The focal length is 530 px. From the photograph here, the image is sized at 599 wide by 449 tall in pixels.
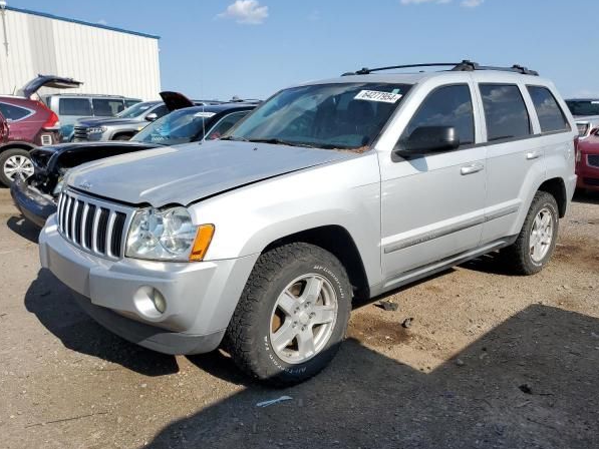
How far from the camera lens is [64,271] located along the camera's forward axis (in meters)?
2.95

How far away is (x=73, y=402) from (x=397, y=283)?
206 cm

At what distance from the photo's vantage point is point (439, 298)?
4.44 m

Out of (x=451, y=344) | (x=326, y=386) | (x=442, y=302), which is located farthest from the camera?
(x=442, y=302)

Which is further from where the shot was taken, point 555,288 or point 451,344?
point 555,288

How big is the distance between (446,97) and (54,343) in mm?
3219

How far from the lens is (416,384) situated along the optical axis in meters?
3.05

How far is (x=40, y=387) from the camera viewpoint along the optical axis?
9.90ft

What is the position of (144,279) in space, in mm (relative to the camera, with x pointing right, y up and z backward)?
(-713, -252, -2458)

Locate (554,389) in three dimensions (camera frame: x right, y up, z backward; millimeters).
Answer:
(1438, -931, -3001)

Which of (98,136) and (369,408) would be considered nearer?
(369,408)

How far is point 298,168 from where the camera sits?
2.93 m

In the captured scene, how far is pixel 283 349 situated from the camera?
9.79 feet

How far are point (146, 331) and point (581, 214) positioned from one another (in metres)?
7.45

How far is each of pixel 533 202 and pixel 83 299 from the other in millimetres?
3804

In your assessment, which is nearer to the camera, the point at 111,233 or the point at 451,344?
the point at 111,233

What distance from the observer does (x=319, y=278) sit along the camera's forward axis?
3.01m

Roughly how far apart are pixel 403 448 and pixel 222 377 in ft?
3.78

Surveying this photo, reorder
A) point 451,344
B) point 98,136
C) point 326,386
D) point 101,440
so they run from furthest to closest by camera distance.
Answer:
point 98,136 > point 451,344 > point 326,386 > point 101,440

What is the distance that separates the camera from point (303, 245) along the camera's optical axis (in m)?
2.97

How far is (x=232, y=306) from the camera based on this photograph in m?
2.61

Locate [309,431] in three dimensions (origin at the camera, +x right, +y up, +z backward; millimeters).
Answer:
(49, -1016, -2606)

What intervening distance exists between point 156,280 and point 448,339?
2.16 meters
